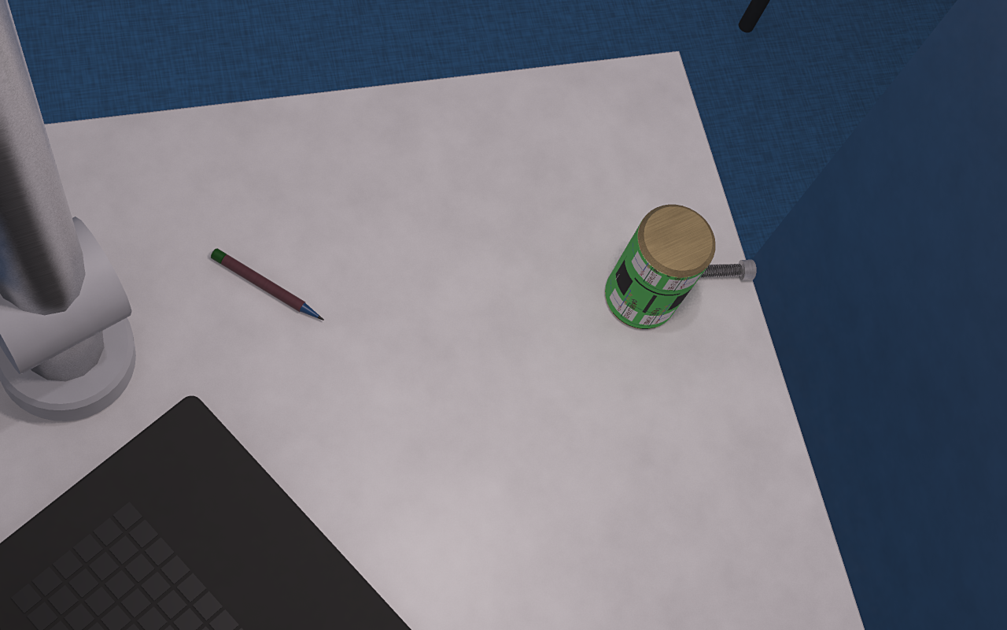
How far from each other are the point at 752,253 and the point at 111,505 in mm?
1468

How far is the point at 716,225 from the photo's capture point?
1313mm

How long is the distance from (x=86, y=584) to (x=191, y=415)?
0.15 metres

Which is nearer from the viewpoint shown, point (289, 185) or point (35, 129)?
point (35, 129)

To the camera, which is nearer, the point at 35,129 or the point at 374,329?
the point at 35,129

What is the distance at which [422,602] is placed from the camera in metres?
1.13

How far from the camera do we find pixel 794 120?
8.132ft

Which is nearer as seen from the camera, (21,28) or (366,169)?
(366,169)

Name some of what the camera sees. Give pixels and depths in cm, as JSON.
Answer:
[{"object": "pen", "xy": [263, 283], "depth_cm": 120.3}, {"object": "can", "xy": [659, 266], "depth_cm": 114.9}]

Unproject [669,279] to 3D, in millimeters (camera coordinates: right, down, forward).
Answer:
(135, -29, 1157)

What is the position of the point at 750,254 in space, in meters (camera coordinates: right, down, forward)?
(0.410, -0.100, 2.360)

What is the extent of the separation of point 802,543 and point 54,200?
67.4cm

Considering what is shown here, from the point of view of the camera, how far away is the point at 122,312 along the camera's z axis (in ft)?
3.41

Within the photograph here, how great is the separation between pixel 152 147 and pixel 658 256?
454mm

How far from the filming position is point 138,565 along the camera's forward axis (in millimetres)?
1093

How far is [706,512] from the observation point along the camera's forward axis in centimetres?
120.3

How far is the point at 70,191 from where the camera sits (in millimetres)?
1215

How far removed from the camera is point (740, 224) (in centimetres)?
237.9
